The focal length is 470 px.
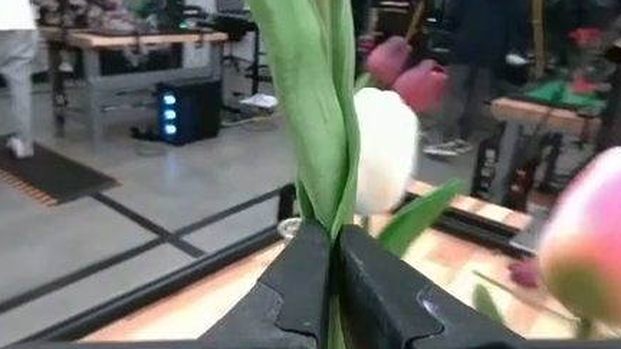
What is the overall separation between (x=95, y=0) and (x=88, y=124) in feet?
3.081

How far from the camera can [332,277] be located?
0.290ft

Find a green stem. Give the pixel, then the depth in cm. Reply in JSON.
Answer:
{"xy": [331, 119], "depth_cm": 10.9}

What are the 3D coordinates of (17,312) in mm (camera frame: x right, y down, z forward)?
(-1142, 539, 1761)

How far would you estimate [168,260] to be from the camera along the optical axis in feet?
7.155

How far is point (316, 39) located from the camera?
10.5 cm

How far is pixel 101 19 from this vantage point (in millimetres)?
3435

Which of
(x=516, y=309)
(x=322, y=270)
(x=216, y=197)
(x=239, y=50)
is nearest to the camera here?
(x=322, y=270)

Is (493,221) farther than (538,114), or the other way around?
(538,114)

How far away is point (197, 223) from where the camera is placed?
2565 millimetres

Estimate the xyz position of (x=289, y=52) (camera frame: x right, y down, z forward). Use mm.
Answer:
(-5, -28, 105)

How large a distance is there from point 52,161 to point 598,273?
11.951 feet

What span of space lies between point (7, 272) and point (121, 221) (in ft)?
2.045

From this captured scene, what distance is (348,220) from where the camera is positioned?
11.0 cm

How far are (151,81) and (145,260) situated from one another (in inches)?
74.17

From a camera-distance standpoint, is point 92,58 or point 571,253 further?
point 92,58

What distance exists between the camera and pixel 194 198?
9.316 feet

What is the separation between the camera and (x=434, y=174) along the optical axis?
335.2 cm
